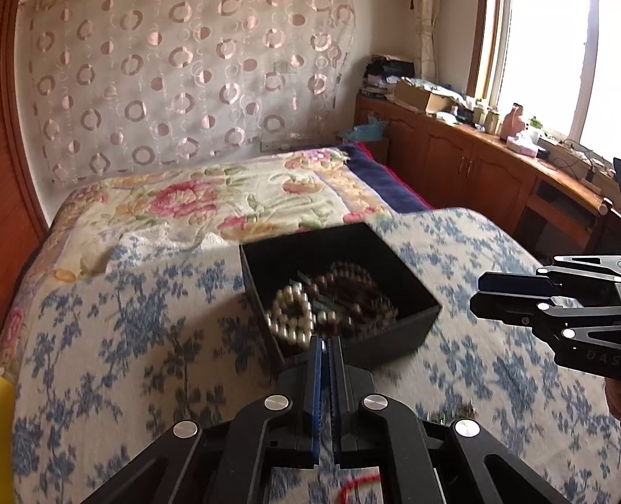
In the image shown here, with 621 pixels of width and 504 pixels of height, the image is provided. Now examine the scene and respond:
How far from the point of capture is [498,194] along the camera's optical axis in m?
1.194

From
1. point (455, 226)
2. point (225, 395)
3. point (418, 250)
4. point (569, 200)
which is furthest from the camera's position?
point (569, 200)

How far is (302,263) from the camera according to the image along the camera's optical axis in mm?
284

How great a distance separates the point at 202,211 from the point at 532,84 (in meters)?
1.962

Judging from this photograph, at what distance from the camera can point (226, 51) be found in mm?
1511

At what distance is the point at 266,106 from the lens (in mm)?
1854

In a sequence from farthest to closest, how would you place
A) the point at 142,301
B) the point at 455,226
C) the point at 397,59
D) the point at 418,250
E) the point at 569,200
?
the point at 397,59
the point at 569,200
the point at 455,226
the point at 418,250
the point at 142,301

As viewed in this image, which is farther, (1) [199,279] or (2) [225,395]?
(1) [199,279]

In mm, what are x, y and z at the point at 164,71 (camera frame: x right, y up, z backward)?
(-930, 1153, -1424)

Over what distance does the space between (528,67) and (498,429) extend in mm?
2041

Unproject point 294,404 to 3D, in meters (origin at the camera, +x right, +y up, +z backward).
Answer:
(-0.005, -0.044, -0.077)

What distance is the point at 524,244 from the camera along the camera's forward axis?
1.250 m

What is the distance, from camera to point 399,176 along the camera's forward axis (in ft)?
6.042

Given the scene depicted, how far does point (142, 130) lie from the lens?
1.583m

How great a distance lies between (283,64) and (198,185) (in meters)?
1.199

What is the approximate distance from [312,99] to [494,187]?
4.509 feet

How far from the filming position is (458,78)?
1576 mm

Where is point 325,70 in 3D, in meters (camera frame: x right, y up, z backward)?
(0.092, 1.312, -1.811)

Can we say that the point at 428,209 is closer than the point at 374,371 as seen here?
No

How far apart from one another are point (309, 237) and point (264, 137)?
193.1cm

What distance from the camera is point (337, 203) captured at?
1.022m

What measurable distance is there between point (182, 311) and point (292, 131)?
78.32 inches

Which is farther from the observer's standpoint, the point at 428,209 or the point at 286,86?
the point at 286,86
